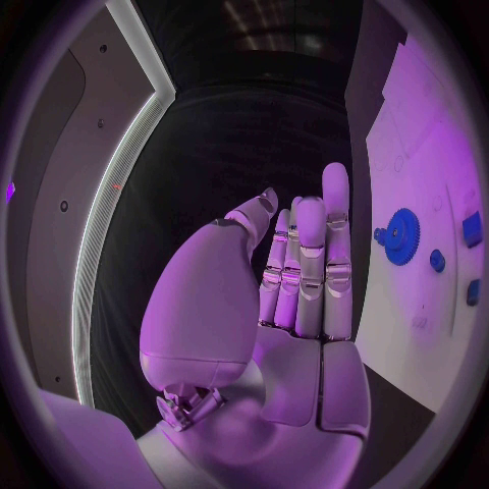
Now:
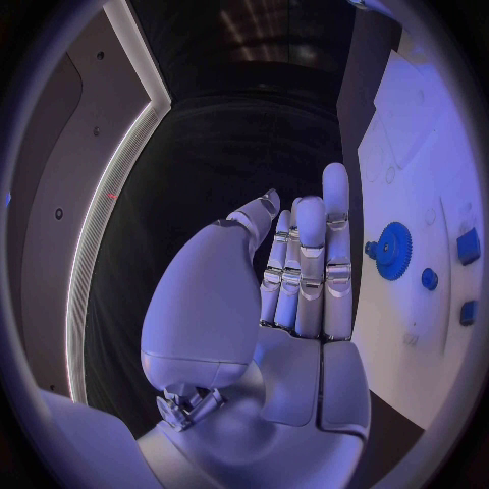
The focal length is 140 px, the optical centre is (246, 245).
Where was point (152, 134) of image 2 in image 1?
[156, 125]
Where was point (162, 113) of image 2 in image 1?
[166, 103]
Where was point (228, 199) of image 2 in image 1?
[235, 187]
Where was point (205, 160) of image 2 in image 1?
[211, 149]
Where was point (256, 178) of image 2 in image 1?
[262, 167]
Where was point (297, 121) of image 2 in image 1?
[304, 111]
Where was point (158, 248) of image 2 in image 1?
[164, 236]
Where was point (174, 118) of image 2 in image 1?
[179, 108]
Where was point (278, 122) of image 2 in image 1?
[285, 112]
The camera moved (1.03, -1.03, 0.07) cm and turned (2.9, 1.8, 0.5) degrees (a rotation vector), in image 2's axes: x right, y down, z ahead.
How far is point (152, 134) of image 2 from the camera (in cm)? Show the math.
Same point in image 1: (156, 125)
Lens distortion: too large to triangulate
Depth ≈ 107.2 cm
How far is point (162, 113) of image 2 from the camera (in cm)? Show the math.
Same point in image 1: (166, 103)
Lens distortion: too large to triangulate
Depth ≈ 110.3 cm
